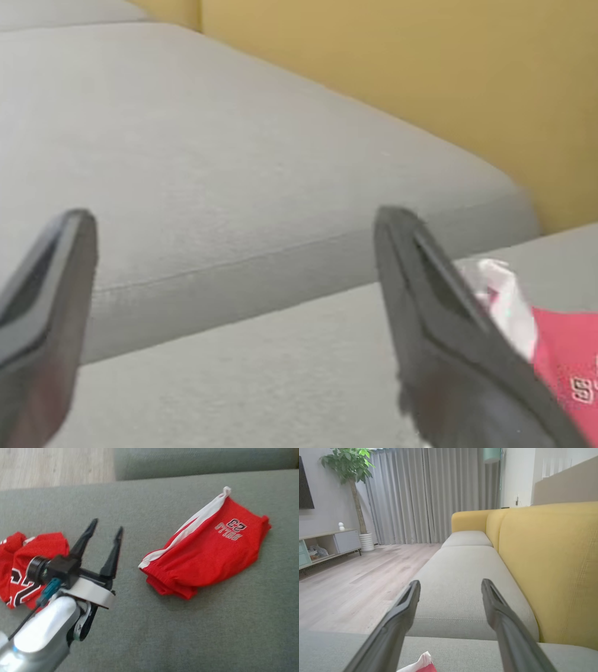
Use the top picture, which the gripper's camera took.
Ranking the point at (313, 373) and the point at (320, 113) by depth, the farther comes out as the point at (320, 113).
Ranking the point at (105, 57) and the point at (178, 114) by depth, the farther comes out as the point at (105, 57).
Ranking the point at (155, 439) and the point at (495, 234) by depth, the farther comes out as the point at (495, 234).
